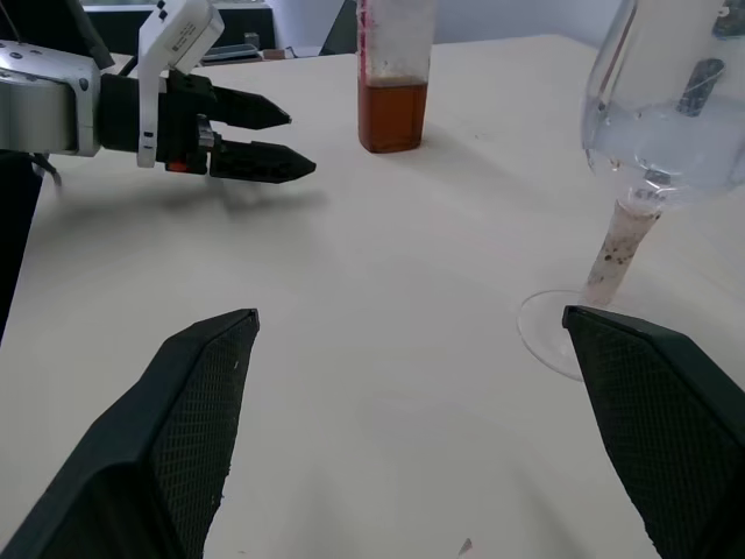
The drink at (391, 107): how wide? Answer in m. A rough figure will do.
0.06 meters.
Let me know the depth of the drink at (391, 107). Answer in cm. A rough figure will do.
41 centimeters.
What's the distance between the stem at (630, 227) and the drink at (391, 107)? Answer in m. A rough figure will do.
0.26 meters.
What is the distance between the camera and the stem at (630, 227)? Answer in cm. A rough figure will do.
20 centimeters.
